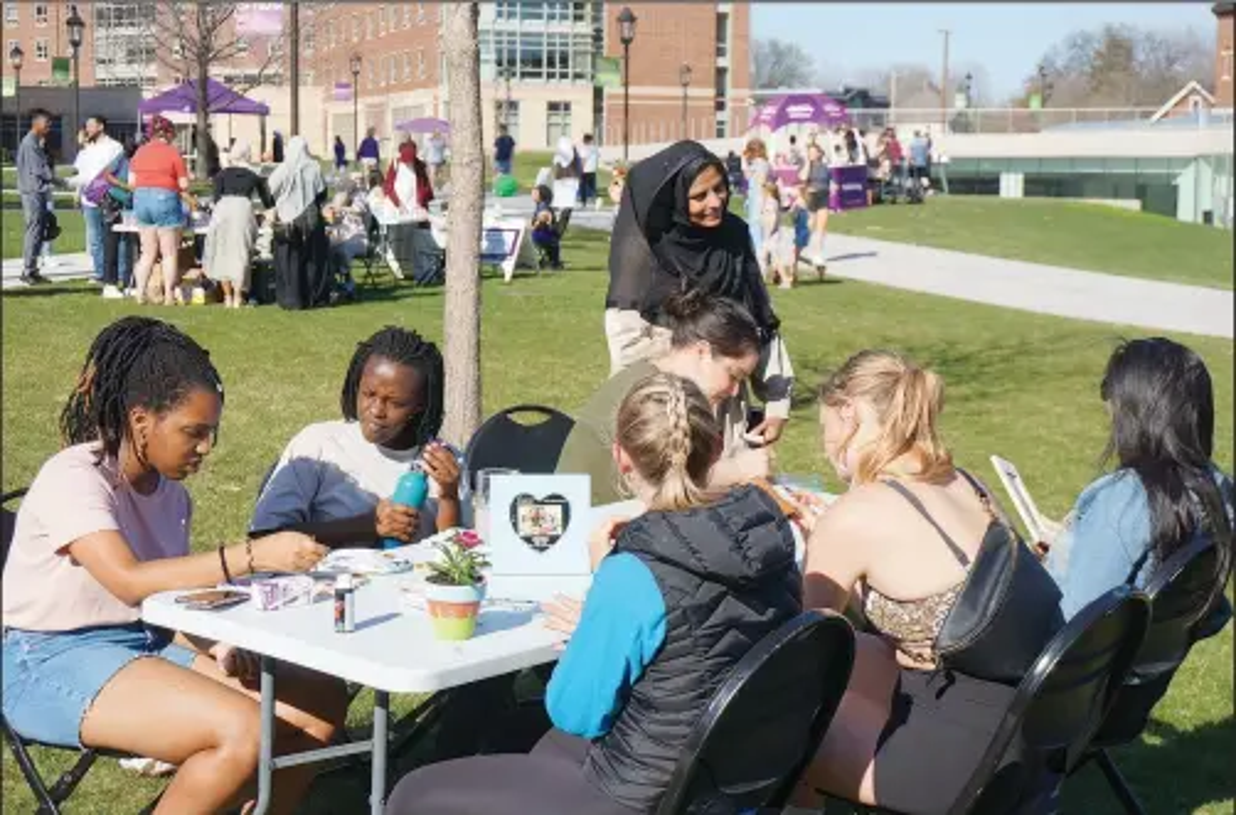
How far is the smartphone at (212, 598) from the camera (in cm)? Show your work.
Opposite edges: (175, 599), (249, 599)
Physical size across the line of sight: about 15.3 cm
Size in the image = 249 - 175 = 74 px
Focal length: about 1680 px
Depth = focal length * physical size / size in the image = 1680 * 15.3 / 74 = 347.4 cm
